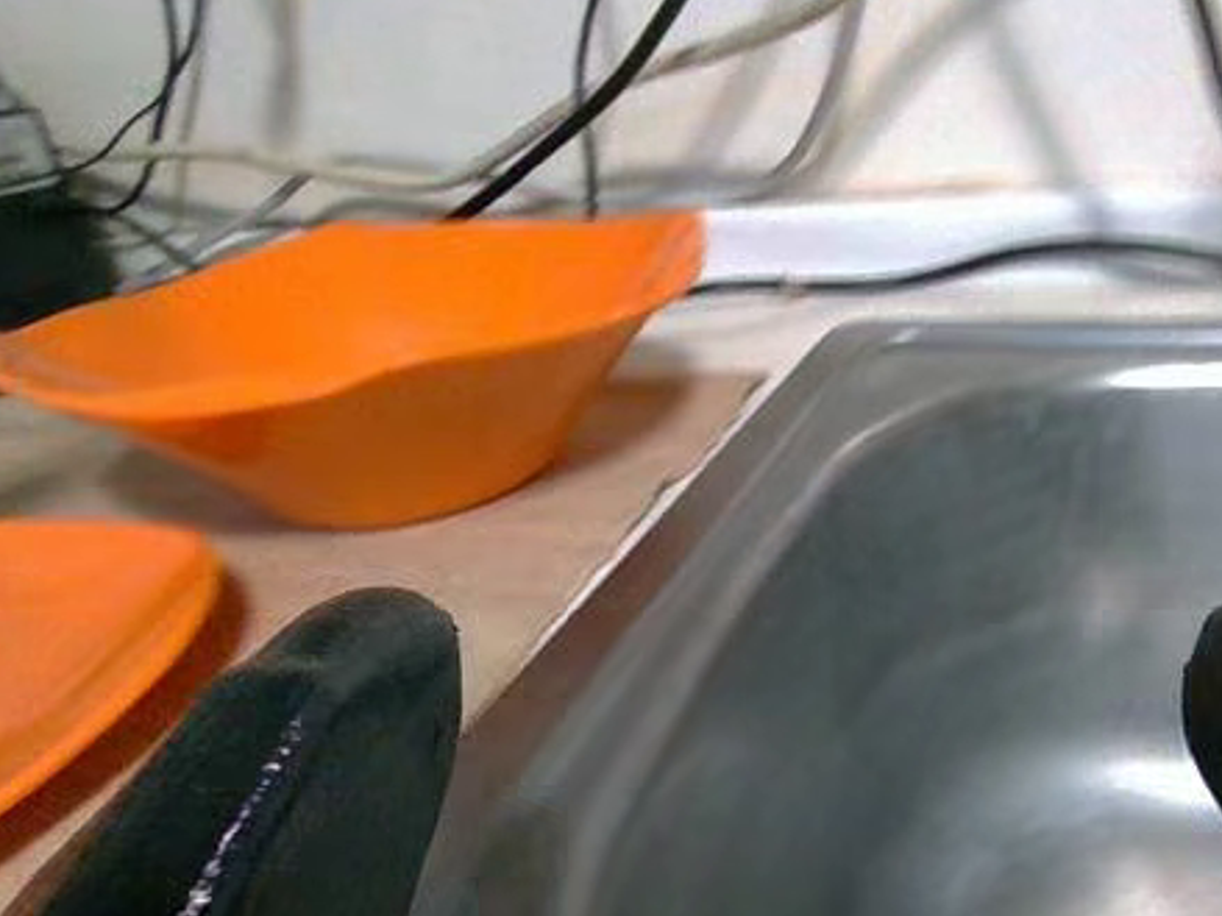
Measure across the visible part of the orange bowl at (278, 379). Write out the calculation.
Actual size ≈ 14.9 cm
Opposite edges: (0, 390), (612, 367)
Size in pixels = √((612 − 0)² + (390 − 367)²) = 612 px
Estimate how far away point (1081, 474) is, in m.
0.39
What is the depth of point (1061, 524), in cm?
39.6
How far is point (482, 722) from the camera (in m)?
0.22
